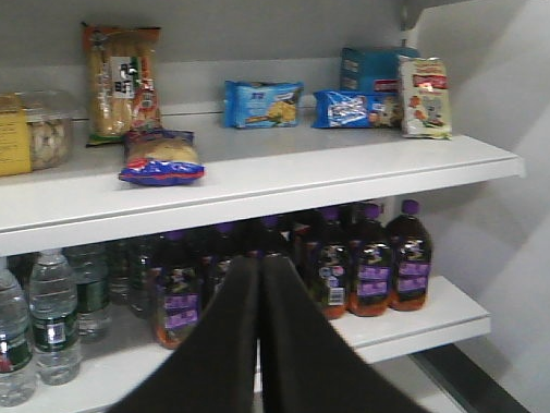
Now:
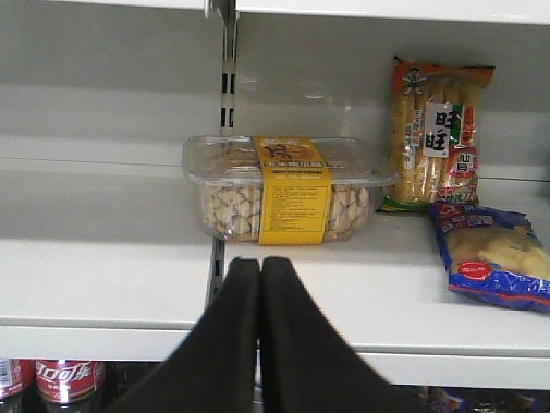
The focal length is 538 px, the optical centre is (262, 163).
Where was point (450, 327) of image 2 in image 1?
[118, 202]
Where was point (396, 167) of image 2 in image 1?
[94, 108]
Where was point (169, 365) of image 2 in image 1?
on the gripper
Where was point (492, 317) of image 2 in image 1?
[150, 192]
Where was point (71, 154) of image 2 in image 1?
out of view
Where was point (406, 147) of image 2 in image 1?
[100, 92]
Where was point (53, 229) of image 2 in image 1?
out of view
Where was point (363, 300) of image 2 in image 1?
[57, 198]
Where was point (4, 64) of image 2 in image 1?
out of view
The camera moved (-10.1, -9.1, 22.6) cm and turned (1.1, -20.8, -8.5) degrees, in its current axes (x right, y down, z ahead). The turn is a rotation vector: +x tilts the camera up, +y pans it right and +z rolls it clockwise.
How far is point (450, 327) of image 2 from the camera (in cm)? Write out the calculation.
In image 1: (118, 202)
Lens distortion: small
With the camera's turn undone = (118, 202) rotated by (-1.1, 20.8, 8.5) degrees = (311, 204)
Shift in x = 311 - 450 = -139 px
Pixels from centre = 311 - 262 = 49 px
Depth = (focal length * move right - pixels from centre * move ahead) / shift = (538 * (-10.1) - 49 * 22.6) / (-139) = (-5433.8 - 1107.4) / (-139) = -6541.2 / (-139) = 47.1 cm
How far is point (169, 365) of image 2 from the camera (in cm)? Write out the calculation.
In image 1: it moves with the camera, so can't triangulate
Estimated depth ~ 7.5 cm
